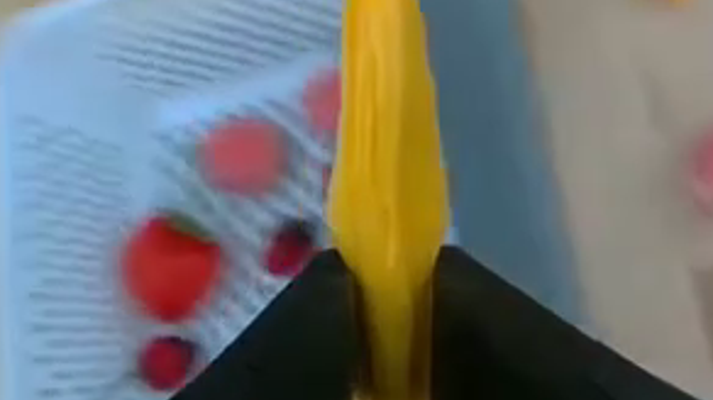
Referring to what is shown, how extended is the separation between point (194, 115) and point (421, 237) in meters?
0.251

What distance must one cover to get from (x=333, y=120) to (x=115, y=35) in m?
0.088

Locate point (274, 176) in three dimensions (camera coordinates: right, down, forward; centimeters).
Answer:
(-3.3, -0.9, 31.1)

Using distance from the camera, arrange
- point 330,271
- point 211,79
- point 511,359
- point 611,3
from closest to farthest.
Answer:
point 511,359, point 330,271, point 611,3, point 211,79

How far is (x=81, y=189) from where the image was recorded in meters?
0.306

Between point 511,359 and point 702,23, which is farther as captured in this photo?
point 702,23

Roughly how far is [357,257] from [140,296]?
222 millimetres

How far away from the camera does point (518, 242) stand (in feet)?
0.948

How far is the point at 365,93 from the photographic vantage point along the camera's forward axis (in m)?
0.102

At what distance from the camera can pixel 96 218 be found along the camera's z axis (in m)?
0.310

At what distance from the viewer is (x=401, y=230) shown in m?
0.099

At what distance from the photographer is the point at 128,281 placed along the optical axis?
30.5cm

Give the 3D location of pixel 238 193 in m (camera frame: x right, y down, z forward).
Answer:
(-0.049, -0.003, 0.324)

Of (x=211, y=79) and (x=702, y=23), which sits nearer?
(x=702, y=23)

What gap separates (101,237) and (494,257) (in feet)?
0.500

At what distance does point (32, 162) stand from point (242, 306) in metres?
0.098

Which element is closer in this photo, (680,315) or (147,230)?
(680,315)

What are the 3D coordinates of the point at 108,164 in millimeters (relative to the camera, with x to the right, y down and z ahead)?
(-103, -15, 324)

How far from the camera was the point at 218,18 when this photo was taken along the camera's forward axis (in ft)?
0.956

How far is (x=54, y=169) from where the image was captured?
11.52 inches

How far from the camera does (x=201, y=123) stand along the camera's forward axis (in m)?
0.334

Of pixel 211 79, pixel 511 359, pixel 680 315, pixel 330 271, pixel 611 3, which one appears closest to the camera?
pixel 511 359
